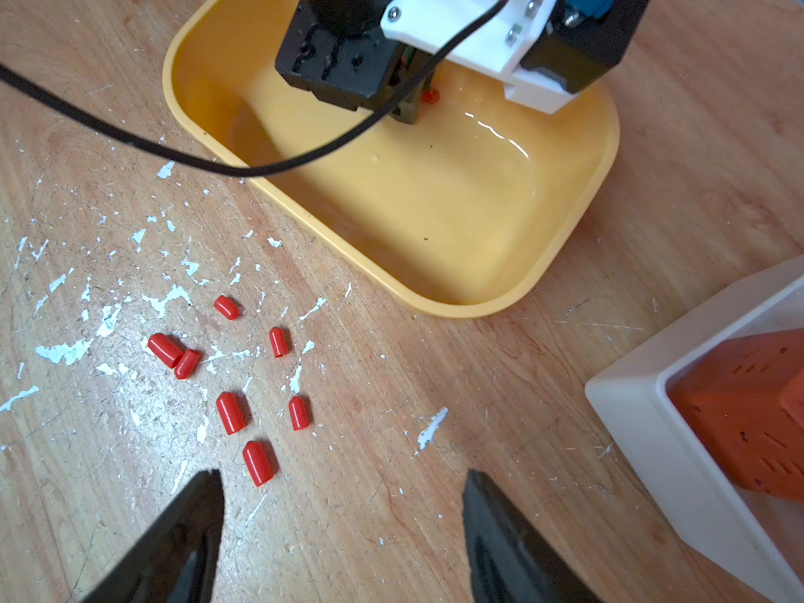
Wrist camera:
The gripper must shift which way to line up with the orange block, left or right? Right for the orange block.
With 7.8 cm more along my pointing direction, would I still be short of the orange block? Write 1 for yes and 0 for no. 0
